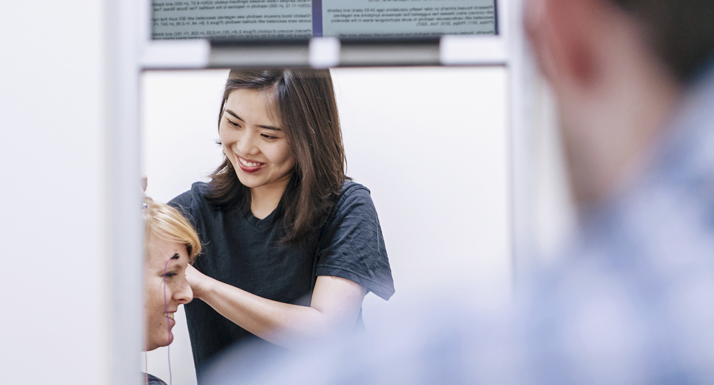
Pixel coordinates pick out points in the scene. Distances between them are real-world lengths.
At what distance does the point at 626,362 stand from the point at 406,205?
1.12 ft

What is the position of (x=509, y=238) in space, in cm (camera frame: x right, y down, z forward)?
(22, 6, 63)

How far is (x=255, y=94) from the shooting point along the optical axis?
0.64 metres

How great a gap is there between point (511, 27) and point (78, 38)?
591 millimetres

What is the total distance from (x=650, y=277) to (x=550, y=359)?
170mm

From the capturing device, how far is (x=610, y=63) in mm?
605

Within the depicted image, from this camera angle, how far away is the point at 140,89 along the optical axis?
25.1 inches

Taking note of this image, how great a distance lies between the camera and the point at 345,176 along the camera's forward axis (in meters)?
0.64

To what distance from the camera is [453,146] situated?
2.09 feet

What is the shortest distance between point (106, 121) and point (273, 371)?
0.41 meters

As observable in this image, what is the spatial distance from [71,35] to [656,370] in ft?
2.86

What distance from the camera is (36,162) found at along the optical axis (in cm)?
59

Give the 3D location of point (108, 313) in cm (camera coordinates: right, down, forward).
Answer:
(-33, 16, 59)

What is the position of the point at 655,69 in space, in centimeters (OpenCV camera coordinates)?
(40, -17, 60)

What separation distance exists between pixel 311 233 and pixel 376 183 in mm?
117

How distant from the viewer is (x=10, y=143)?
23.4 inches

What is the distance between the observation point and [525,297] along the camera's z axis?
0.61m

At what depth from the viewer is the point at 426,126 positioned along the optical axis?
635mm
